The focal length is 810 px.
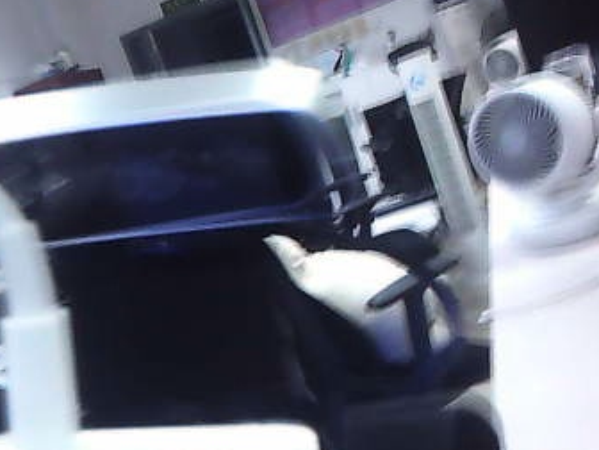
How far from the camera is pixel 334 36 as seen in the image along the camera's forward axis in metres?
6.287

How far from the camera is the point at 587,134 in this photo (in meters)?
1.547

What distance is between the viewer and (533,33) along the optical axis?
3264 millimetres

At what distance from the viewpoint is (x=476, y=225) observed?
3.851 meters

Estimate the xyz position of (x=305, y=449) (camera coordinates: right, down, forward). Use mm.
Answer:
(1, 25, 89)

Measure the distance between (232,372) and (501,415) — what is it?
2.848 feet

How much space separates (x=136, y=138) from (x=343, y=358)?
1794mm

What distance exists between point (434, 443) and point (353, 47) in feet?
20.581

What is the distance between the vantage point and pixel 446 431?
16.7 cm

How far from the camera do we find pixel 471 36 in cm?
570.5

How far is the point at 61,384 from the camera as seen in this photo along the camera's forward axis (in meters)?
0.080

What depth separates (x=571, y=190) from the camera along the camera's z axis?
5.410 ft

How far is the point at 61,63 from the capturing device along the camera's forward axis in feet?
19.956

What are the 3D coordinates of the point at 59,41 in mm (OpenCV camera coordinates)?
(-1878, -1436, 6250)

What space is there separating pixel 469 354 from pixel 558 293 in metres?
0.634

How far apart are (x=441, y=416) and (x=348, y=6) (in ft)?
20.707

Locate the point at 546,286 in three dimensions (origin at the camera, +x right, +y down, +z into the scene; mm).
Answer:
(413, 105, 1420)

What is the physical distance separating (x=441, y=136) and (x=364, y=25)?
8.646 feet
